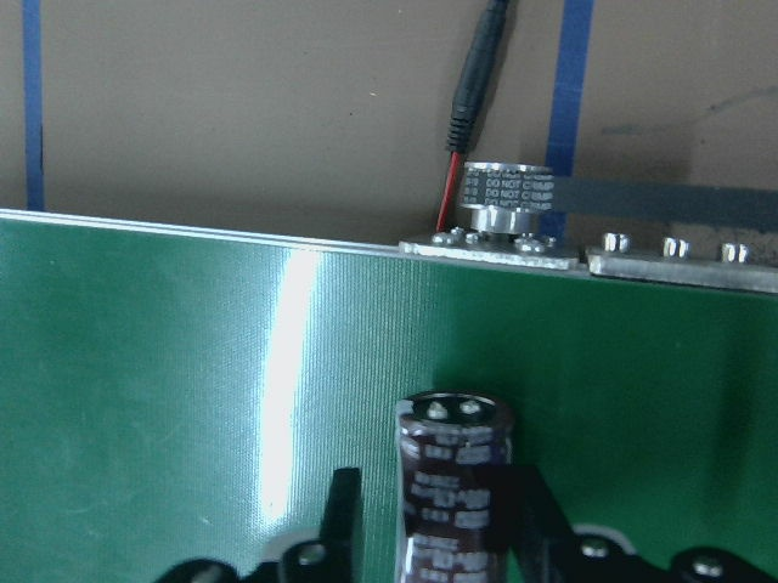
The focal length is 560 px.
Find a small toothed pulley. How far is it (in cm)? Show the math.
Pixel: (506, 201)
Endpoints: (504, 233), (510, 164)
Span in the image = √((510 - 504)² + (233 - 164)²) = 69 px
Actual span ≈ 2.1 cm
Distance = focal length × actual span / span in the image = 560 × 2.1 / 69 = 17.0 cm
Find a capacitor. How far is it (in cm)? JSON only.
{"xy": [454, 486], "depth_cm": 13.4}
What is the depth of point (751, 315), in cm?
13.6
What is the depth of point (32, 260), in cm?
19.4
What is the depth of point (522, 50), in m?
0.203
